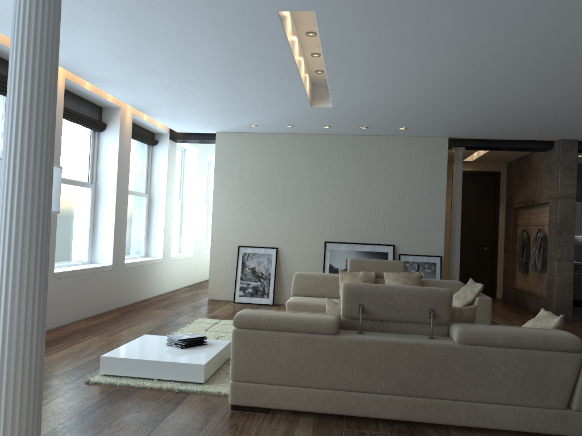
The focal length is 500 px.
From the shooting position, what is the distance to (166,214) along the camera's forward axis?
30.9ft

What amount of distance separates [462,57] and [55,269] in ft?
17.3

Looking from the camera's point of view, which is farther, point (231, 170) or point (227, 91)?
point (231, 170)

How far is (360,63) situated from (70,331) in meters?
4.44

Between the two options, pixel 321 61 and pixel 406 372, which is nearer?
pixel 406 372

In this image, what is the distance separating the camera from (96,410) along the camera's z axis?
11.5ft

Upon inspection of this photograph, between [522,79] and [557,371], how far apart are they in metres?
3.22

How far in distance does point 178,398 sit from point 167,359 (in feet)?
1.51

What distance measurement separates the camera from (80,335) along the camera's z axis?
5718 millimetres

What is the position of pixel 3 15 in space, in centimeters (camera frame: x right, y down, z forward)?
(-241, -170, 422)

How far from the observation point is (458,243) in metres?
8.81

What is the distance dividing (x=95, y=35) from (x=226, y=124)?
381 cm

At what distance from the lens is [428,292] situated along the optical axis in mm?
3596

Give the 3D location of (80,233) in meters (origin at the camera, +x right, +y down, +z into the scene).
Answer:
(-2.97, 0.22, 7.12)

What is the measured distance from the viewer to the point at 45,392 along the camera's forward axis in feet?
12.5

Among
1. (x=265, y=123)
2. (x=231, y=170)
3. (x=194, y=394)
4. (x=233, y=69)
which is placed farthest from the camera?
(x=231, y=170)

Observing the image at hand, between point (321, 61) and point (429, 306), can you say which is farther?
point (321, 61)

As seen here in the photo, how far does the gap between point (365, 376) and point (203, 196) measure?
8724 mm

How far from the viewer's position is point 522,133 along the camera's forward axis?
7915 millimetres

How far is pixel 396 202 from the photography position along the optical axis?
8561 mm

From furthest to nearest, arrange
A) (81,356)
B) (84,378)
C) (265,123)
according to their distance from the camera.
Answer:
(265,123) > (81,356) > (84,378)

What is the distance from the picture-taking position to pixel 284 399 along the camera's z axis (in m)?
3.54

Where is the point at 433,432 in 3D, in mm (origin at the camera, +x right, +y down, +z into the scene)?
(953, 1440, 3373)
